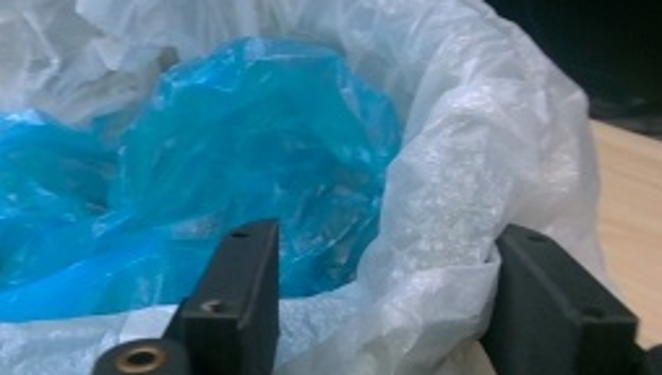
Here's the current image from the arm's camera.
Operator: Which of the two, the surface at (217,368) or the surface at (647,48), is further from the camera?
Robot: The surface at (647,48)
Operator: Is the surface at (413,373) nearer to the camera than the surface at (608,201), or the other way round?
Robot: The surface at (413,373)
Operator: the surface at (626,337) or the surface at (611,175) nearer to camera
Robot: The surface at (626,337)
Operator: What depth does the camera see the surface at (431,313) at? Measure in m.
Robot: 0.083 m
